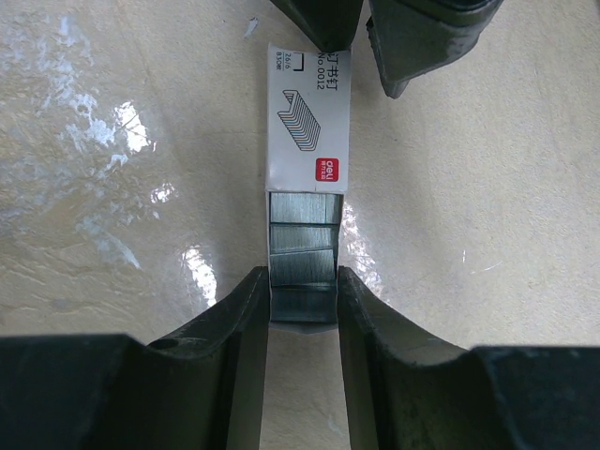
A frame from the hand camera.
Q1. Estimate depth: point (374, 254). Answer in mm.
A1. 157

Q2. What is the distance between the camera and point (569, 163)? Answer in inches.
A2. 6.5

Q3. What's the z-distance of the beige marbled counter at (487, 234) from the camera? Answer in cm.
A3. 16.2

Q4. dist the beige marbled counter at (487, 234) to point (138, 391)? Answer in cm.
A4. 15.8

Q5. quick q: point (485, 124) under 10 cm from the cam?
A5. No

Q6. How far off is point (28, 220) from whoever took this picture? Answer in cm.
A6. 14.1

